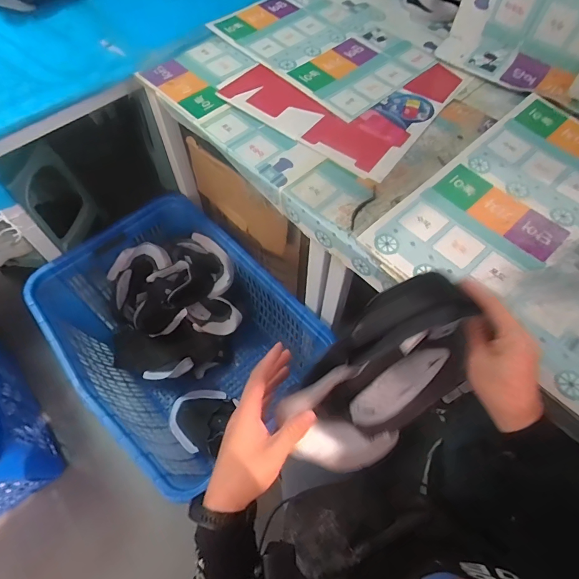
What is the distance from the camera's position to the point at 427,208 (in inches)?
26.67

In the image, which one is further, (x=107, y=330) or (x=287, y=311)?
(x=107, y=330)

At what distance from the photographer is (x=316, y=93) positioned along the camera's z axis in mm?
831

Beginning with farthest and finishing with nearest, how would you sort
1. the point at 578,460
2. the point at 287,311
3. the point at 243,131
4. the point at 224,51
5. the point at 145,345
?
the point at 145,345 → the point at 287,311 → the point at 224,51 → the point at 243,131 → the point at 578,460

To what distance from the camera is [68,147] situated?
2.02 meters

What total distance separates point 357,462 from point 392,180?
48.2 cm

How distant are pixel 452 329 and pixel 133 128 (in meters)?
2.04

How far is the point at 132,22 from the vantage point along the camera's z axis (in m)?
0.97

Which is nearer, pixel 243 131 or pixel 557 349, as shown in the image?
pixel 557 349

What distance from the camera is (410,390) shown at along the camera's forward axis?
51.4 centimetres

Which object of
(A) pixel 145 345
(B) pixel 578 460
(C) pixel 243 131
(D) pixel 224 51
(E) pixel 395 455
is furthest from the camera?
(E) pixel 395 455

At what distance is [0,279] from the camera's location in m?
1.49

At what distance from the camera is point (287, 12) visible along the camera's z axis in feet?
3.23

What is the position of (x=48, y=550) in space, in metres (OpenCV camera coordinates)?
(-0.659, 0.714, 1.065)

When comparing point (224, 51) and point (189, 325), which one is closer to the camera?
point (224, 51)

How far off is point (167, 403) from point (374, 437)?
925 mm

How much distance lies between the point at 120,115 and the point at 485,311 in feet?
6.93

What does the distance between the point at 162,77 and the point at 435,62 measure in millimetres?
617

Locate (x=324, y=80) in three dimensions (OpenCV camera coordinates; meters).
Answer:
(0.077, -0.457, 0.851)

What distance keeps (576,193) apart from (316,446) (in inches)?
26.33

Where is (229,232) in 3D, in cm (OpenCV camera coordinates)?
(-19.0, -18.0, 123.1)

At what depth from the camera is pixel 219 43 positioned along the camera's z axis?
2.973 ft

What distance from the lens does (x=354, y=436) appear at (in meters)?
0.51
